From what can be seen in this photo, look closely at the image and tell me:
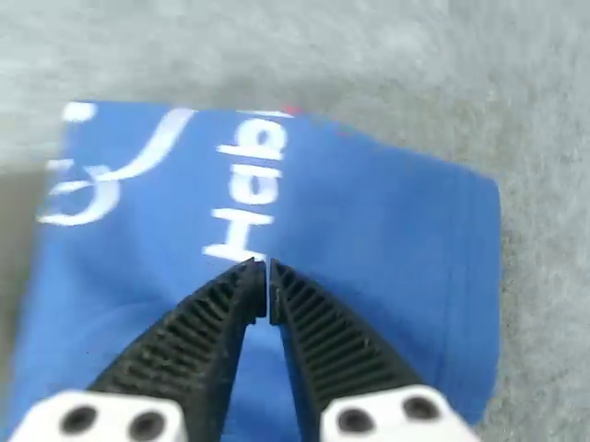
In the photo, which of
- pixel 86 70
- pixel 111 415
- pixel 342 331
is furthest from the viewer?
pixel 86 70

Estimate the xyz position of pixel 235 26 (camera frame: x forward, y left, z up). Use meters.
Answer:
(0.203, 0.026, 0.092)

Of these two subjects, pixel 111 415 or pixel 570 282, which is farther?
pixel 570 282

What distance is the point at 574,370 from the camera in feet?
0.70

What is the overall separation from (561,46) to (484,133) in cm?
6.0

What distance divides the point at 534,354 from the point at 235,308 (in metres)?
0.18

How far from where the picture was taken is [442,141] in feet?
0.68

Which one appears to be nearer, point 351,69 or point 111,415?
point 111,415

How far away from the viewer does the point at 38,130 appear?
0.20m

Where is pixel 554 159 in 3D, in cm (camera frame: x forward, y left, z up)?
(21.1, -13.3, 2.8)

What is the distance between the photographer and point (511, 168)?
0.688 ft

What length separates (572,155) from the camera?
0.21 meters

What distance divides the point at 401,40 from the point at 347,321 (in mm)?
158

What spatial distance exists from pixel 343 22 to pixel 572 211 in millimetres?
149

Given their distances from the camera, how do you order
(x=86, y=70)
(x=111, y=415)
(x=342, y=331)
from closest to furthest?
(x=111, y=415) < (x=342, y=331) < (x=86, y=70)

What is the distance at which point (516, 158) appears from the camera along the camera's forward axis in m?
0.21

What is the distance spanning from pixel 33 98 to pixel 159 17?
0.07 meters

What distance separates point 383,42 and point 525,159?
3.59 inches

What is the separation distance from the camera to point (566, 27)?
0.21 metres

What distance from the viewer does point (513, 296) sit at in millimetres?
210

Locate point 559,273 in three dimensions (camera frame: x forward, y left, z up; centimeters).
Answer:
(21.1, -13.5, -2.9)

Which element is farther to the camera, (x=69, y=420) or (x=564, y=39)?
(x=564, y=39)

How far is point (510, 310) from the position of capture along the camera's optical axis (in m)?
0.21
